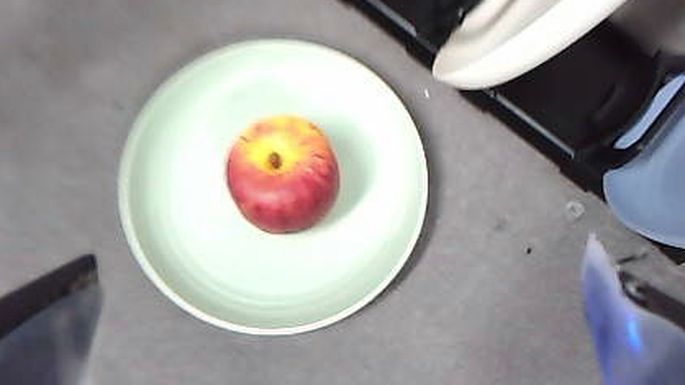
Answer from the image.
Input: How far does the apple seen at <284, 177> sit from the gripper fingertips?
(A) 61.8 centimetres
(B) 43.4 centimetres
(C) 30.5 centimetres
Output: C
Input: How far does the green plate seen at <244, 279> sit from the gripper fingertips?
(A) 65.0 centimetres
(B) 35.9 centimetres
Output: B
